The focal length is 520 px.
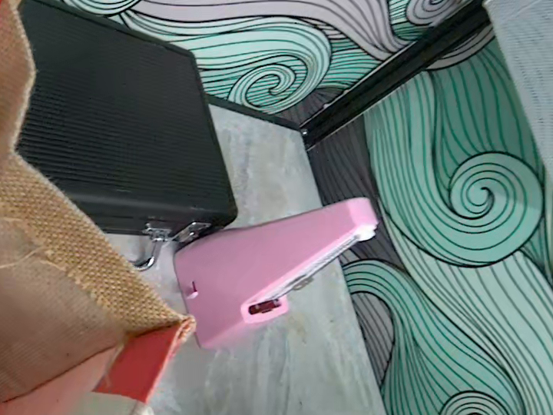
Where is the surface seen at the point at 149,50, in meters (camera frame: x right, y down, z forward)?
(-0.143, -0.158, 0.577)

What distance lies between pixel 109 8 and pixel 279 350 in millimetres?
422

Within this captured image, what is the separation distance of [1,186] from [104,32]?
0.383 meters

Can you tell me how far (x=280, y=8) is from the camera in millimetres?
702

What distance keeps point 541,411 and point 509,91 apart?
394 millimetres

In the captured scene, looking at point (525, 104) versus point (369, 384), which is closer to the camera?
point (525, 104)

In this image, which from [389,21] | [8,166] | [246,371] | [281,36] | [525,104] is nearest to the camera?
[8,166]

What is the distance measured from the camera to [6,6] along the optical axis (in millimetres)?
213

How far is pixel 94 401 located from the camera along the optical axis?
188 mm

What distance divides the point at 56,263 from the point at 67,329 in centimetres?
3.8

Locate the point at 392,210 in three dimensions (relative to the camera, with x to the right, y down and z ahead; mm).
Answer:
(169, 12, 877)

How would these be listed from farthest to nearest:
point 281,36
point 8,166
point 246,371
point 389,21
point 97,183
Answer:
point 389,21, point 281,36, point 246,371, point 97,183, point 8,166

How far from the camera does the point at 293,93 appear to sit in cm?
87.5

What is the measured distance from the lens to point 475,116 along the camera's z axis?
2.692ft

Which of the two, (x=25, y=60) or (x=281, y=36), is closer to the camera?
(x=25, y=60)

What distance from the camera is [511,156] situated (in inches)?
31.10

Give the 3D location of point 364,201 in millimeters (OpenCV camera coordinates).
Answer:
(71, -1, 488)

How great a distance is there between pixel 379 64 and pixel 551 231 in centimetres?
32.6

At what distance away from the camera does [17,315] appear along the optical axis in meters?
0.235

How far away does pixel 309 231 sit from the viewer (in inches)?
19.24

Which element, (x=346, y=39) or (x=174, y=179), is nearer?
(x=174, y=179)

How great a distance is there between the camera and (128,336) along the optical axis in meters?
0.221

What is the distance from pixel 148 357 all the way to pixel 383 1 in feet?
2.164
